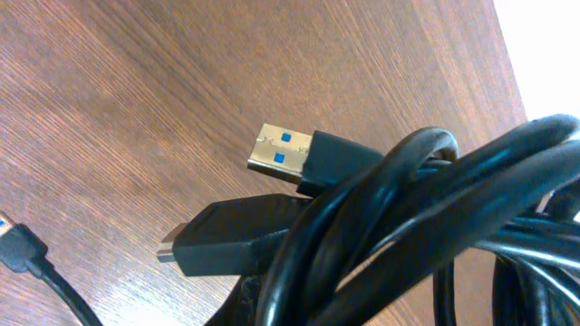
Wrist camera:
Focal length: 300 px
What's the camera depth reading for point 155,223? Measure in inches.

Approx. 9.3 inches.

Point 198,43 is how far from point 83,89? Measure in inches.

Approx. 3.5 inches.

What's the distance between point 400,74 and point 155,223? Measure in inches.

Approx. 12.0 inches.

